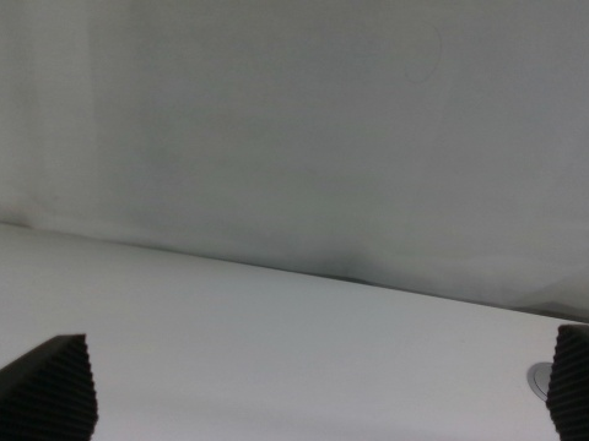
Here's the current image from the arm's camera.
What distance separates the spot at (50, 277) from the spot at (109, 72), in inches? Digits only.

8.7

How far would I have to move to get from the spot at (193, 254) to the spot at (328, 142) in a straight line, in inches? Digits only.

8.4

Which has the lower depth value, the spot at (64, 390) or the spot at (328, 142)?

spot at (64, 390)

What's the z-distance of the spot at (15, 205) from the camera, in inches? Digits only.

25.0

How far back from the lens is the spot at (193, 254), in inches? Digits only.

25.5

